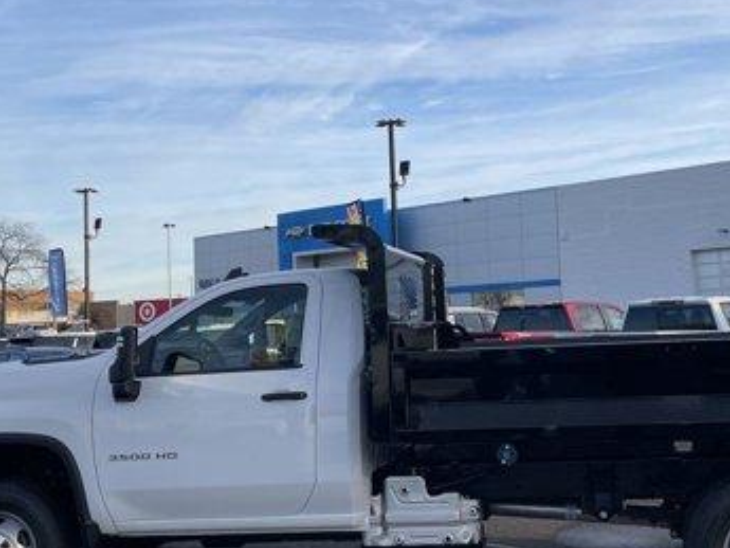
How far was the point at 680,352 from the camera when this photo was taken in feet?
20.8

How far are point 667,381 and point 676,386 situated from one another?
53 mm

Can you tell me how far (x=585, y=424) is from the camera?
6434 mm

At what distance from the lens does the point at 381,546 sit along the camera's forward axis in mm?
6791

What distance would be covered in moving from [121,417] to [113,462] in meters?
0.27

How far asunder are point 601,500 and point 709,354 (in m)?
1.08

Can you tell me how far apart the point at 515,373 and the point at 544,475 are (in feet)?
2.08

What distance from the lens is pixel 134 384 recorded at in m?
6.85

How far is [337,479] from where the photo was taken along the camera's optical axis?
670cm

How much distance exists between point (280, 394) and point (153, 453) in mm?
844

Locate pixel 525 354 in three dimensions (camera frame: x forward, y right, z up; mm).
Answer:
(6549, 941, -470)

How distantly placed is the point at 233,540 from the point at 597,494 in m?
2.24

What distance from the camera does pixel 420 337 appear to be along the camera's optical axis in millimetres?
7173

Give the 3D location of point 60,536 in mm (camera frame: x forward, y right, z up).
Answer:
(7063, -1851, -1597)

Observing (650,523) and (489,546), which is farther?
(489,546)

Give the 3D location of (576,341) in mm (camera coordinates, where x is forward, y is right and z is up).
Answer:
(6854, 1299, -416)

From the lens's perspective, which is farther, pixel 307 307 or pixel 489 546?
pixel 489 546

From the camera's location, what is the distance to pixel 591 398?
6.49 m

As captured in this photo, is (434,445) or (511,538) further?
(511,538)

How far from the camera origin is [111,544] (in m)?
7.22

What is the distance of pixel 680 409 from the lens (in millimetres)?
6359
